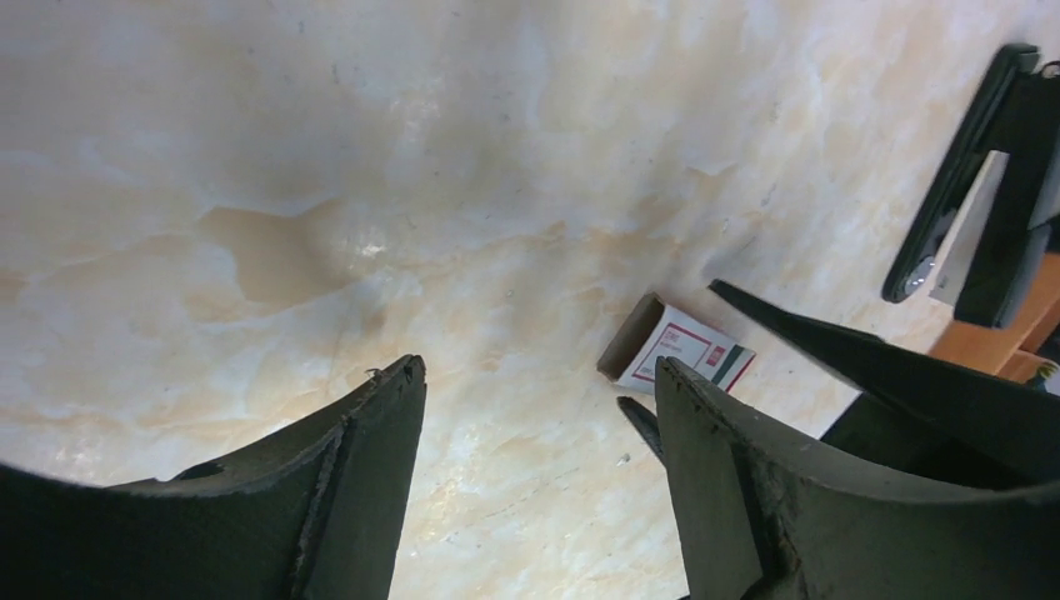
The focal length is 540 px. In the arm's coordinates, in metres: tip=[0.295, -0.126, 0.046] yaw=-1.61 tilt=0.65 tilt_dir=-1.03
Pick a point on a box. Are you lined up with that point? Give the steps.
Box: at (660, 331)
Spot straight below the gripper: (479, 312)
Error right in the image: about 0.077 m
Error up in the image: about -0.031 m
Image right, in the arm's axes = (cos(yaw), sin(yaw)) = (cos(-1.61), sin(-1.61)) = (-0.039, -0.999)
Image up, in the arm's axes = (-sin(yaw), cos(yaw)) = (0.999, -0.039)
Move = error right * image right + error up * image up = 0.077 * (-0.039, -0.999) + (-0.031) * (0.999, -0.039) = (-0.034, -0.076) m
Target = tip + move = (0.295, -0.126) + (-0.034, -0.076) = (0.261, -0.202) m
Length of the move = sqrt((-0.034)^2 + (-0.076)^2) = 0.083 m
Lined up (within 0.02 m)? 0.083 >= 0.02, so no
